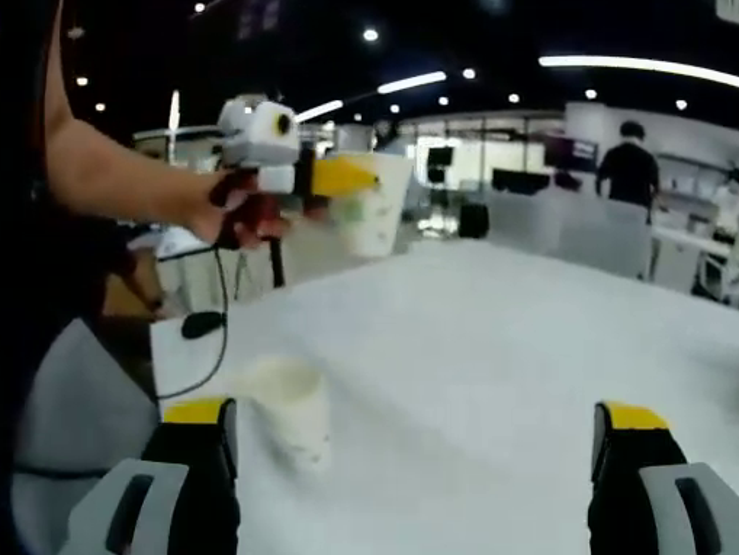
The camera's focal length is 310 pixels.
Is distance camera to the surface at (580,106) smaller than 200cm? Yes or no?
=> No.
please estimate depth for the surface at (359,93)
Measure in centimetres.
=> Maybe 492.6cm.
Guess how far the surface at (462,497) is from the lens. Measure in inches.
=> Looks like 9.1in.
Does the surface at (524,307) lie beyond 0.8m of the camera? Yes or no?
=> No.
